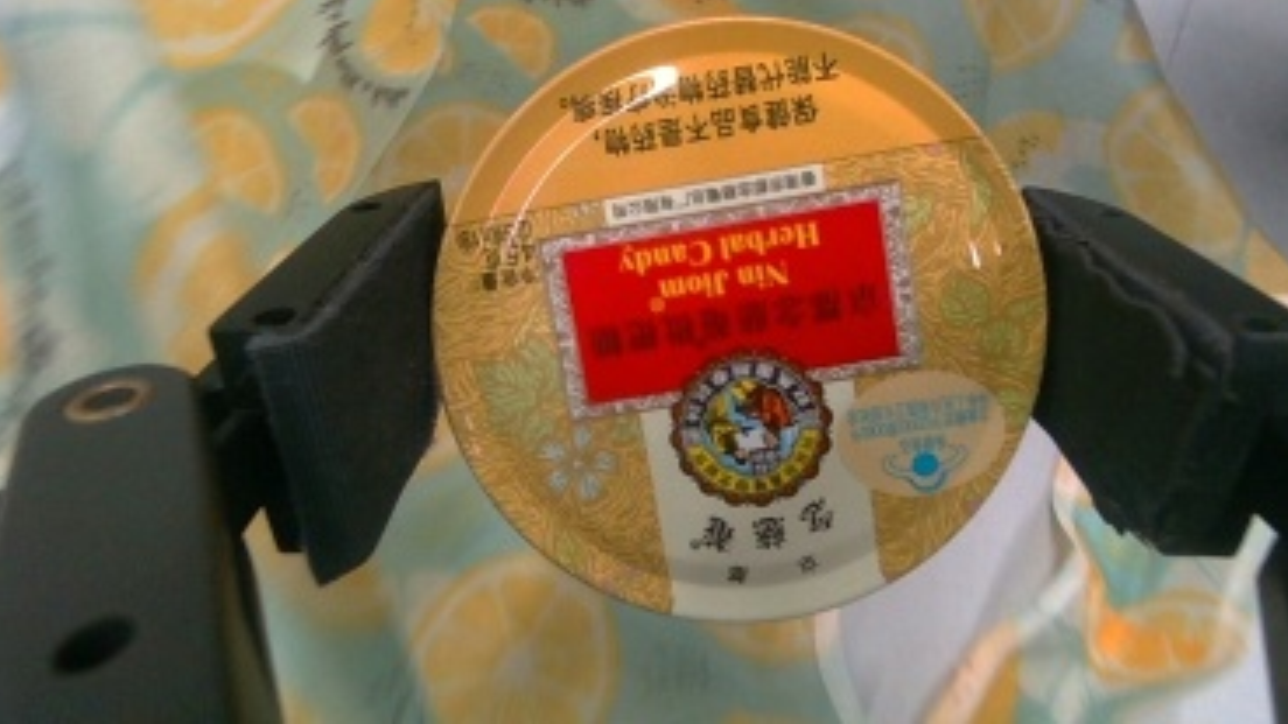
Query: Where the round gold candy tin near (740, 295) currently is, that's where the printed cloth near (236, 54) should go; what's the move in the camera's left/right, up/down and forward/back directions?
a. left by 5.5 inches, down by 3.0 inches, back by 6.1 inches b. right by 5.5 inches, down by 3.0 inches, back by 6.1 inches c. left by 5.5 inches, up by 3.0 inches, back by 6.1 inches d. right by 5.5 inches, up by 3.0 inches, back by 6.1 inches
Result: b
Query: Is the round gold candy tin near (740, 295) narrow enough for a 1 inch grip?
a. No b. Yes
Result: a
